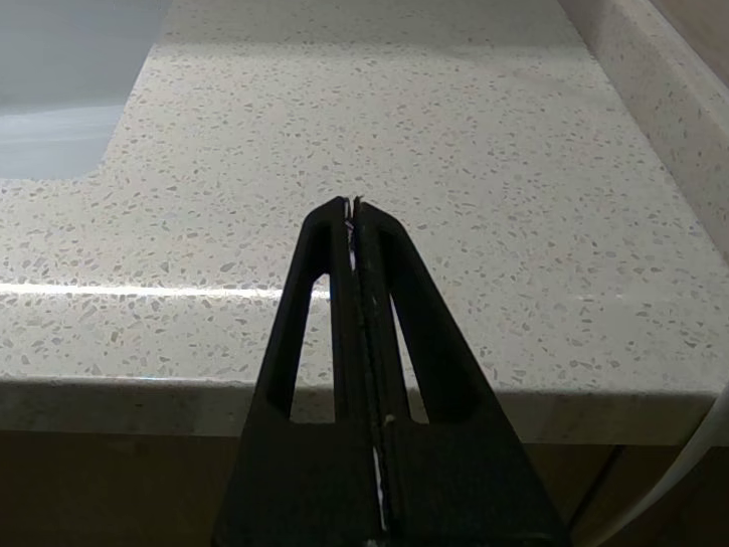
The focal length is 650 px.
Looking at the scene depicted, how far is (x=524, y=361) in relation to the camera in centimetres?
25.0

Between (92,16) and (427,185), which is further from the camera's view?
(92,16)

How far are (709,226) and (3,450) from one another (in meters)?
0.334

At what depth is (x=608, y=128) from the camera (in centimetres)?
36.1

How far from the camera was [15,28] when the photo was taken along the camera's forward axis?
546 mm

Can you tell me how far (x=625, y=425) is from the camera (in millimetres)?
257

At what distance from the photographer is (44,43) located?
1.824ft

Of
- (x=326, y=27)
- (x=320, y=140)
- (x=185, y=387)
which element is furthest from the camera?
(x=326, y=27)

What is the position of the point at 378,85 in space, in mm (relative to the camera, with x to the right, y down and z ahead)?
(8, -114, 390)

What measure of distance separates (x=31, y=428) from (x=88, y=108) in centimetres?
42.5

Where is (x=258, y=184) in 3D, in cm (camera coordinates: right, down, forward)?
(-5.3, -4.5, 31.9)

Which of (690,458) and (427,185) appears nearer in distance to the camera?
(690,458)

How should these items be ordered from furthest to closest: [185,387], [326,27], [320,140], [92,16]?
1. [92,16]
2. [326,27]
3. [320,140]
4. [185,387]

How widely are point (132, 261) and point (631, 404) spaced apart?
0.208 meters

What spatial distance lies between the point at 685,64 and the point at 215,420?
283 millimetres

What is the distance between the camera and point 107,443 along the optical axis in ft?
0.929

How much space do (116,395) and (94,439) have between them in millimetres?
58

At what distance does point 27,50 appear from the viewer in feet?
1.838

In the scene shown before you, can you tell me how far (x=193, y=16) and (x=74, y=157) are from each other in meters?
0.186

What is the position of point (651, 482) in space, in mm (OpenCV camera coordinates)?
(128, 94, 308)

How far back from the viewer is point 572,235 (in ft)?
0.982

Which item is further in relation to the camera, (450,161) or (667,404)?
(450,161)

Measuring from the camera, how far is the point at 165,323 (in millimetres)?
252
